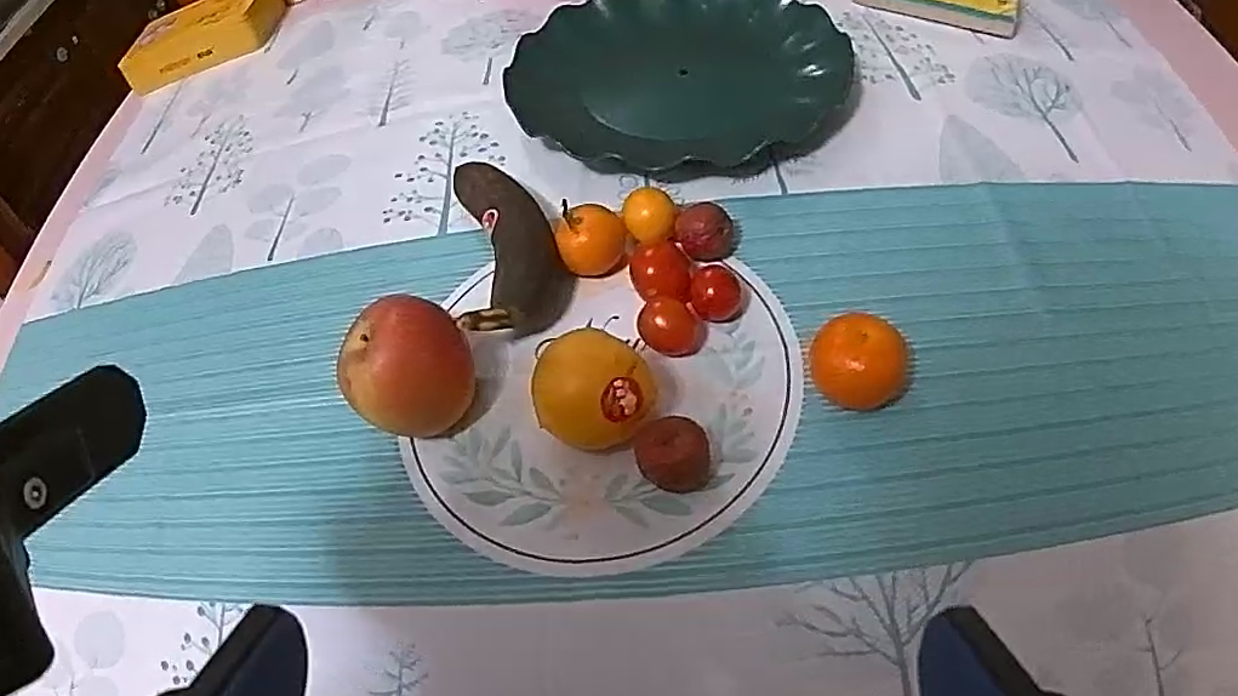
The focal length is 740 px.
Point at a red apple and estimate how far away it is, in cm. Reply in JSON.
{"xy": [404, 369], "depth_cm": 32.9}
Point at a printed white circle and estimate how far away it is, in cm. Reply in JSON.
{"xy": [538, 506], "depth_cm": 33.8}
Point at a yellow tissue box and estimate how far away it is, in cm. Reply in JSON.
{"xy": [229, 24], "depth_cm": 62.4}
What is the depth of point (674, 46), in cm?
51.0
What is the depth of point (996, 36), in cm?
49.1
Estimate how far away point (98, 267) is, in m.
0.50
